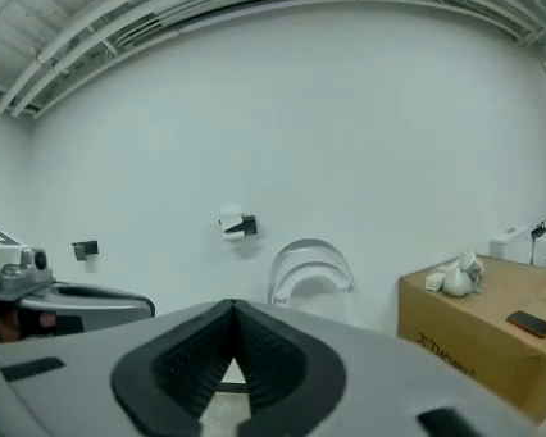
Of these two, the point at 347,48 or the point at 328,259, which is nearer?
the point at 328,259

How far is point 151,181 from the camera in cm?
99.1

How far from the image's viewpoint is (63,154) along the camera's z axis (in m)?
0.996

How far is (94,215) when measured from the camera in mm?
995

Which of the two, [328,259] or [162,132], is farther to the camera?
[162,132]

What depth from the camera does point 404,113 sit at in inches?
38.80

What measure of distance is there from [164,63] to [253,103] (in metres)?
0.791

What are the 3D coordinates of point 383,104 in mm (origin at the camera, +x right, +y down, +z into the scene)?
(680, -646, 987)

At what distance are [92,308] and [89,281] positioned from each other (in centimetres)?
156.8

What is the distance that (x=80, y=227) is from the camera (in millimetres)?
997

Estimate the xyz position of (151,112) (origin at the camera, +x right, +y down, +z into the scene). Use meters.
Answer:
(-0.774, -0.704, 0.990)

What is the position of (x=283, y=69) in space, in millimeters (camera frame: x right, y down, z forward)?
(101, -889, 988)

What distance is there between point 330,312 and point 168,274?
0.868 meters

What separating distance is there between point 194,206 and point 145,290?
0.627 metres

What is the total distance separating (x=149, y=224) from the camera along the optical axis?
0.993 m

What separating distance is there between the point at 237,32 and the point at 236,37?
5.7 cm

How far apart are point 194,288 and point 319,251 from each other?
27.76 inches

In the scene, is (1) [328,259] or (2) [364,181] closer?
(1) [328,259]

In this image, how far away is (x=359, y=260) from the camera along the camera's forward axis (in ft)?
3.248

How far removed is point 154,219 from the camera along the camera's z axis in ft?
3.258

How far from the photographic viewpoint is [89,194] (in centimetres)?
99.5
